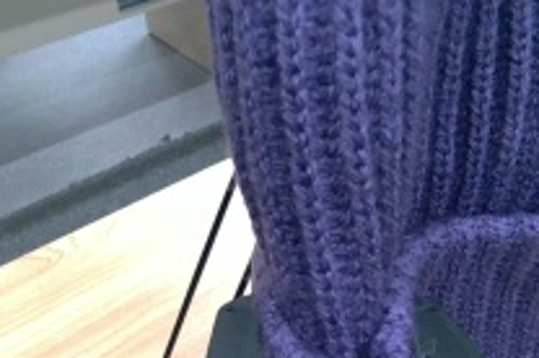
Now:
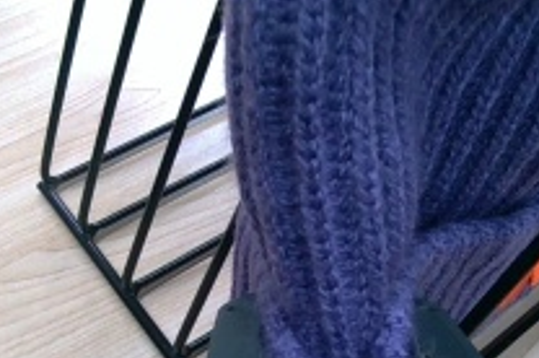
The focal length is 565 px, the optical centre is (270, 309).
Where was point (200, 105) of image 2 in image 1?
out of view
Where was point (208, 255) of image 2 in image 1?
out of view
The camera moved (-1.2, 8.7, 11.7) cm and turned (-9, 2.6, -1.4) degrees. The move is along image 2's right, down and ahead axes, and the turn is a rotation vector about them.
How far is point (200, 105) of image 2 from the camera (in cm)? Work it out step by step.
Same point in image 1: out of view, so can't triangulate
Depth by eye ≈ 25.2 cm
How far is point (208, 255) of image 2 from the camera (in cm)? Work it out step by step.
Same point in image 1: out of view, so can't triangulate
Depth by eye ≈ 21.0 cm
